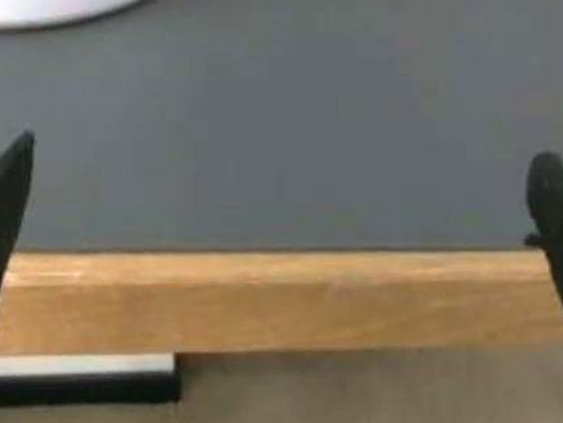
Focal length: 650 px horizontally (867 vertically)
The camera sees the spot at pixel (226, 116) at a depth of 237 millimetres.
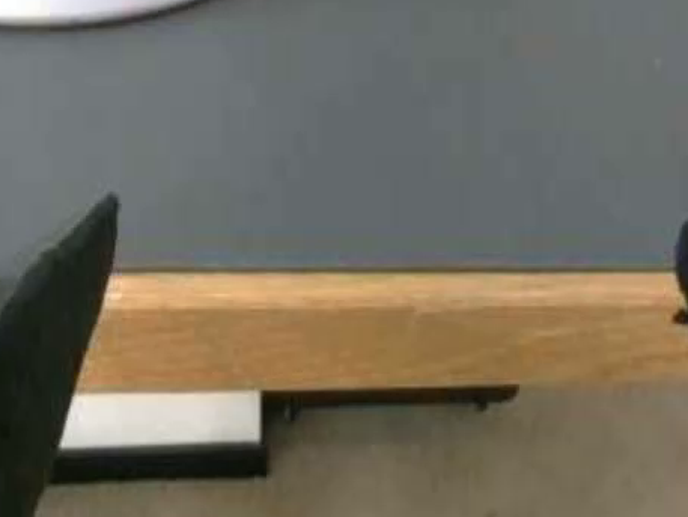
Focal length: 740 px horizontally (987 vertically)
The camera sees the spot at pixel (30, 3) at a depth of 252 millimetres.
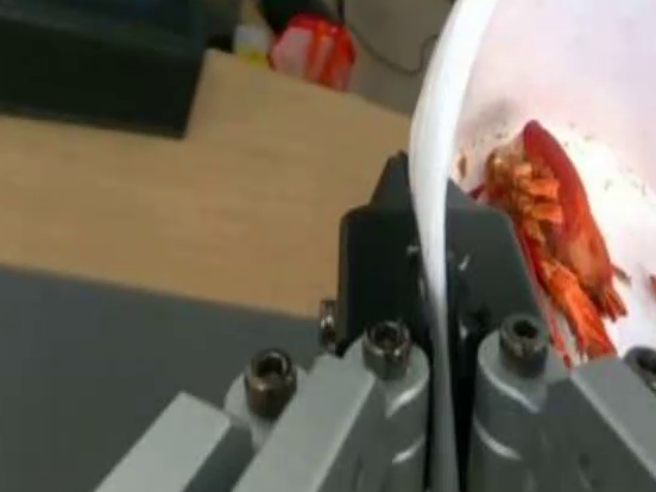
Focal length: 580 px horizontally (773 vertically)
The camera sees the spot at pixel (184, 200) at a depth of 565 millimetres.
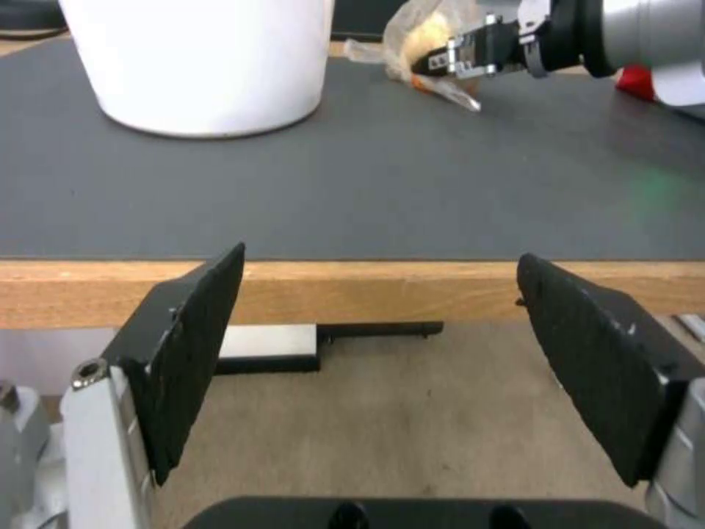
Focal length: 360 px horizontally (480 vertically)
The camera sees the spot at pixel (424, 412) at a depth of 1040 millimetres.
